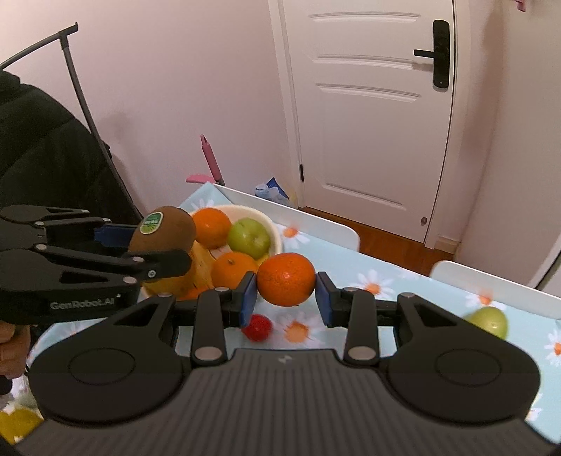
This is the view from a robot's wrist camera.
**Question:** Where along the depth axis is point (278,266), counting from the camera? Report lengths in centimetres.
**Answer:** 13.4

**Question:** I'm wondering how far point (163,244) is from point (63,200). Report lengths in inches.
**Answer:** 20.1

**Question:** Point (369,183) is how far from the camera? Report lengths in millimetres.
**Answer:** 1282

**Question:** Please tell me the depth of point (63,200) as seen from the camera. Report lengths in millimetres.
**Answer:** 444

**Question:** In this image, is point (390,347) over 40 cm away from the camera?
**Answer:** no

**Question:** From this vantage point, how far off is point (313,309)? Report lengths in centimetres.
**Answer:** 28.4

